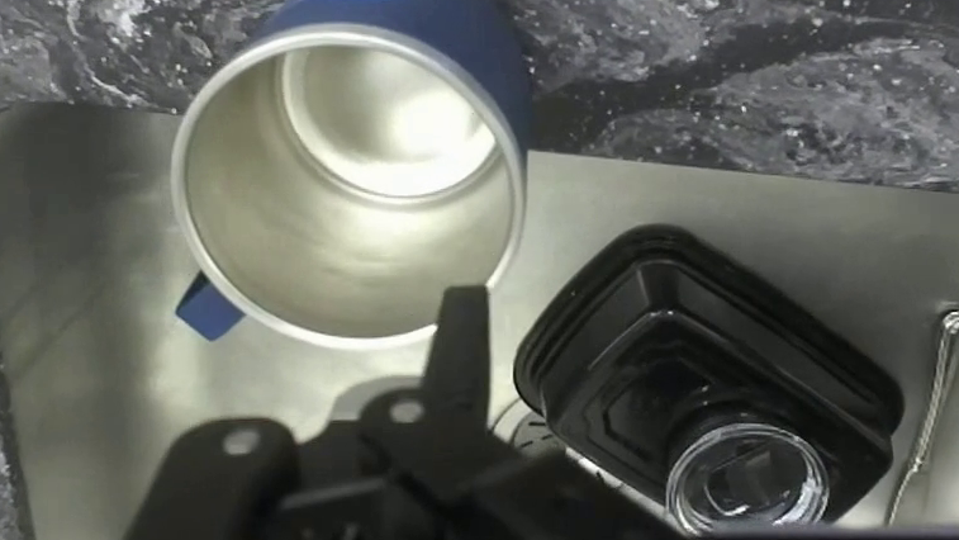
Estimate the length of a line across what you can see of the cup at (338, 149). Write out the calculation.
Actual size ≈ 8.5 cm
Edges: (175, 141), (524, 160)
Apparent size = √((524 - 175)² + (160 - 141)²) = 350 px
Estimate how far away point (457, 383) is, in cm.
12.5
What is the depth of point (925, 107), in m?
0.326
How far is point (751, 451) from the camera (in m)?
0.498
